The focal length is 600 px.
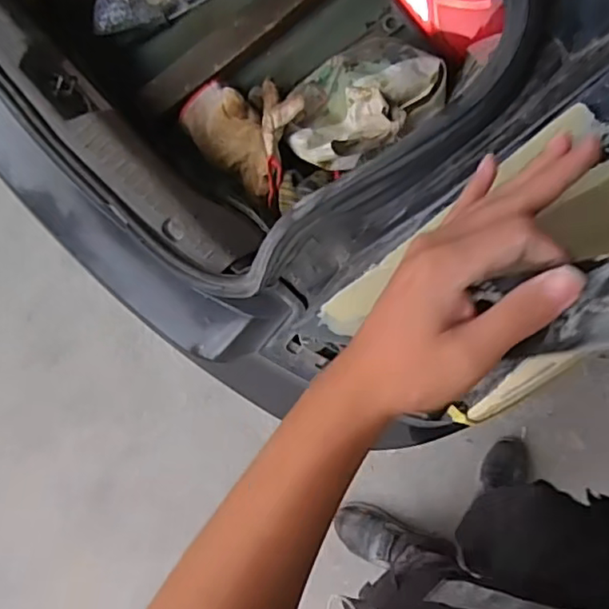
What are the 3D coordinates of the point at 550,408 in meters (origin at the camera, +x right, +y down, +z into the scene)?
(0.527, 0.224, 1.284)

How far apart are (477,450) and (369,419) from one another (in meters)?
1.067

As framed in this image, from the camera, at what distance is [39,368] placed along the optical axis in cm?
149.0

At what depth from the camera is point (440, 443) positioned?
1311 mm

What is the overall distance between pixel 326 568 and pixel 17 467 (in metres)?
0.797

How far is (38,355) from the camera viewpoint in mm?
1491

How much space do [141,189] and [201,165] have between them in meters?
0.173

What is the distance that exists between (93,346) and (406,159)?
1203mm

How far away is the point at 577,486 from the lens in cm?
125.3

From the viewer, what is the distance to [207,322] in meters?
0.801

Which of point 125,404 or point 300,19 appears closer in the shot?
point 300,19

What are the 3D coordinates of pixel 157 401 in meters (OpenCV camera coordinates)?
(-0.348, 0.230, 1.420)

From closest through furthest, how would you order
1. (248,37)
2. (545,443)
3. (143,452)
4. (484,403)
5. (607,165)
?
1. (607,165)
2. (484,403)
3. (248,37)
4. (545,443)
5. (143,452)

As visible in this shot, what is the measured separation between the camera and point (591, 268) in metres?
0.267

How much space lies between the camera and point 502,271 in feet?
0.931

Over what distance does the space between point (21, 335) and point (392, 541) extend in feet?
3.331

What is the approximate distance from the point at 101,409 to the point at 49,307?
0.941 ft

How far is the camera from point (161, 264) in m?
0.822

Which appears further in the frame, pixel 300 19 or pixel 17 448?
pixel 17 448

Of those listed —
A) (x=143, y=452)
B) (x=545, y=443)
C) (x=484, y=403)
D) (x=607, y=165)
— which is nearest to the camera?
(x=607, y=165)

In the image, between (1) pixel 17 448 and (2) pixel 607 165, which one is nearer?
(2) pixel 607 165

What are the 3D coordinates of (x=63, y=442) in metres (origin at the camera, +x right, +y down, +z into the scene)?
(-0.589, 0.337, 1.464)

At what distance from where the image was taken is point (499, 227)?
0.280 metres
